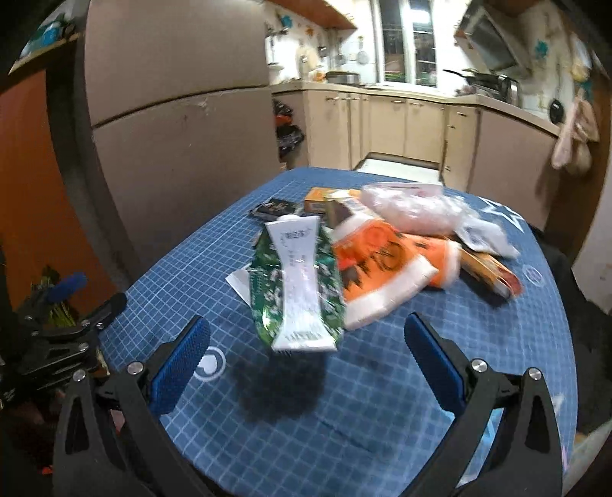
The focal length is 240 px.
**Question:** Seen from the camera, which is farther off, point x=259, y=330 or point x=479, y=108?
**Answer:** point x=479, y=108

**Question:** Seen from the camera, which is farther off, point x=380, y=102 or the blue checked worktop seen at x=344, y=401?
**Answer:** point x=380, y=102

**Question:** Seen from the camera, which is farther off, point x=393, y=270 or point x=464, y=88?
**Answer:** point x=464, y=88

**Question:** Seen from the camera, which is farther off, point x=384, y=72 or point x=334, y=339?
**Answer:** point x=384, y=72

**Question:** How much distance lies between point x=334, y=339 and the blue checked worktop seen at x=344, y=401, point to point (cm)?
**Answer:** 5.4

